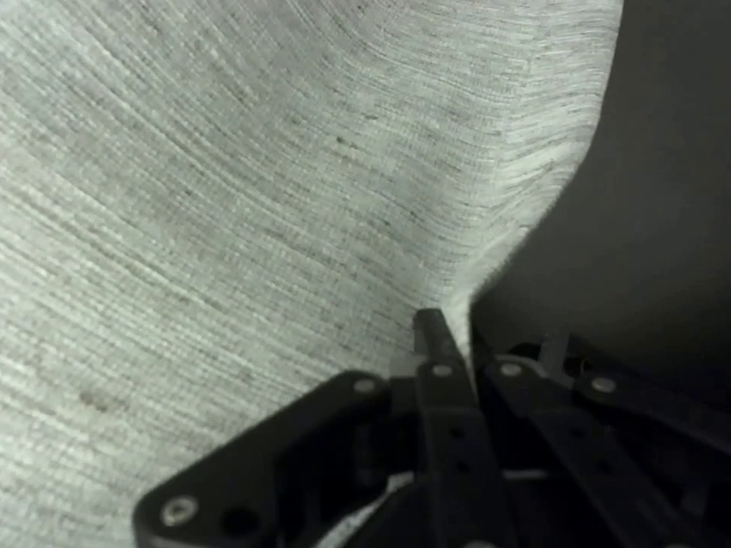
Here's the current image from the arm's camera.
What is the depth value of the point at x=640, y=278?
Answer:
Approx. 2.09 metres
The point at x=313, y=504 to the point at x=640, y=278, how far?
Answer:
Approx. 2.22 metres
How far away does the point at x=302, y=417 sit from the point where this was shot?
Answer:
Approx. 0.11 metres
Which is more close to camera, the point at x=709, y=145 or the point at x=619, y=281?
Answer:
The point at x=709, y=145
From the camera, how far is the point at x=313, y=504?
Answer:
Approx. 0.11 metres
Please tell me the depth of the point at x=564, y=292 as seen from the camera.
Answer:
Approx. 2.30 metres
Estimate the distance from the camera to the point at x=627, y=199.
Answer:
Approx. 1.87 metres
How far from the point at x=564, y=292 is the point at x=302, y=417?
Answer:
Approx. 2.34 metres
